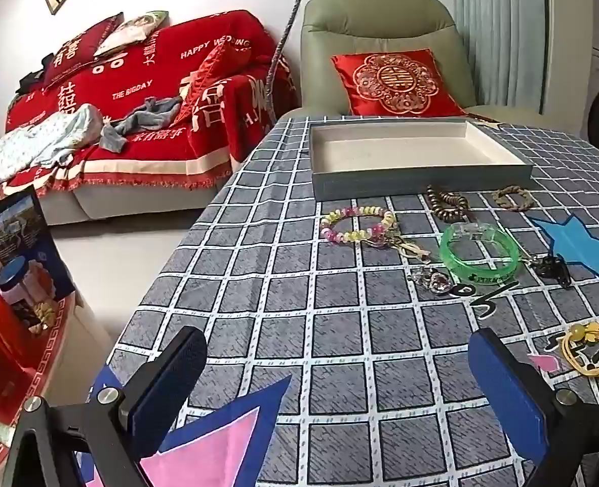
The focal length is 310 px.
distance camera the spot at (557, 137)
~50.7cm.
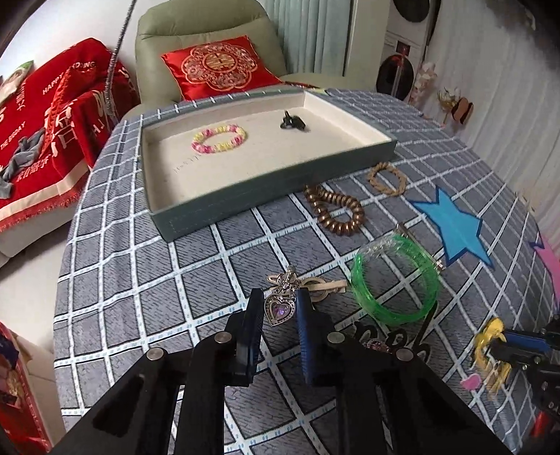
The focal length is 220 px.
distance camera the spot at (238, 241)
~17.5cm.
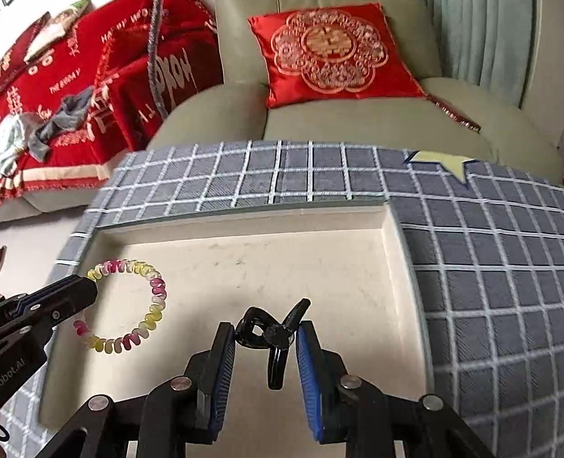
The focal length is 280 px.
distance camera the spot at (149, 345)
~19.1cm.
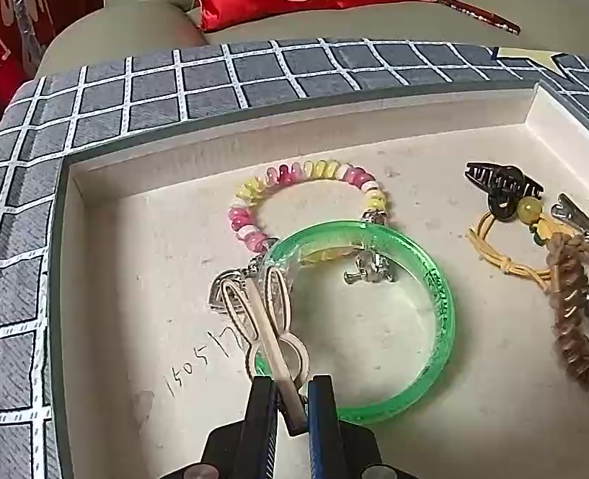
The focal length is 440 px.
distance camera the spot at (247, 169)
~22.9cm.
